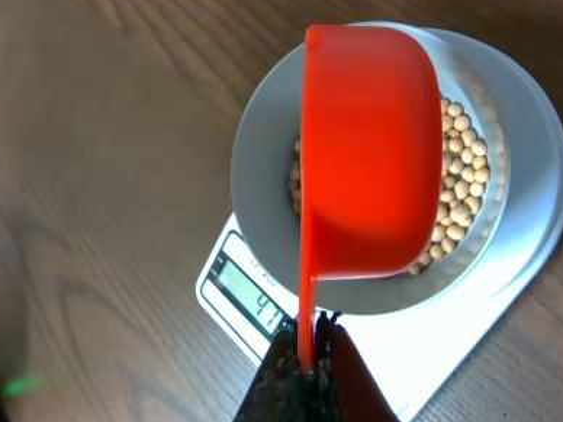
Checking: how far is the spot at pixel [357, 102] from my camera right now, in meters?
about 0.09 m

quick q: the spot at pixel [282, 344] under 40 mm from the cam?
no

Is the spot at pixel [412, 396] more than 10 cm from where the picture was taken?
yes

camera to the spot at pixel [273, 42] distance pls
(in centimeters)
about 31 cm

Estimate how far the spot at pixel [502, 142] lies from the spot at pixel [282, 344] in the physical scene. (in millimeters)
about 116 mm

